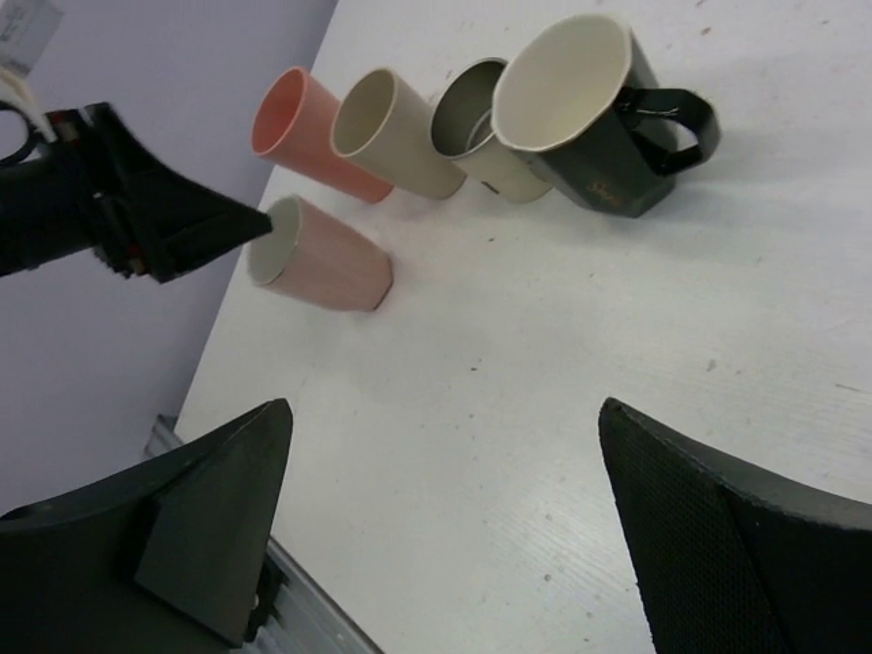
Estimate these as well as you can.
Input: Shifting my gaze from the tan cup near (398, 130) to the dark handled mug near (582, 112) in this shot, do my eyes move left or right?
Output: right
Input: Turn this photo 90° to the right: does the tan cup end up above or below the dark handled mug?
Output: above
